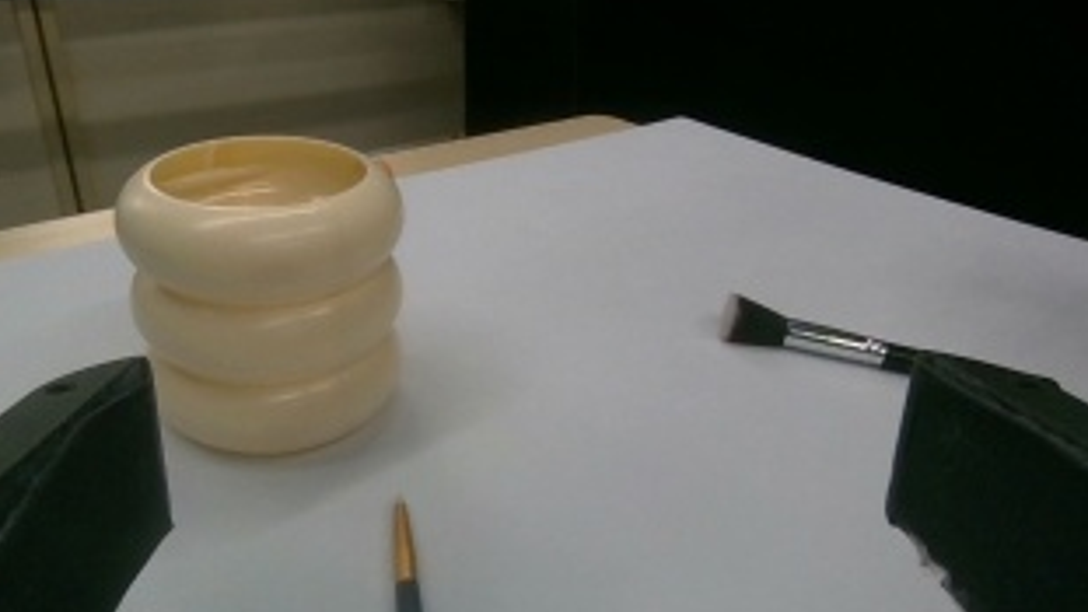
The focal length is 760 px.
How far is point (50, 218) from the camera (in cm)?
144.3
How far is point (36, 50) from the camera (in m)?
1.31
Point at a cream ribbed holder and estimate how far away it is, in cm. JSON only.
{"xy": [257, 218], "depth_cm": 24.3}
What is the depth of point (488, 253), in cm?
44.7
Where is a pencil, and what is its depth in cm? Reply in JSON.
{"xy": [407, 578], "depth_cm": 23.6}
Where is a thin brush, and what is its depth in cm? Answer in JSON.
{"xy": [753, 323], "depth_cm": 36.8}
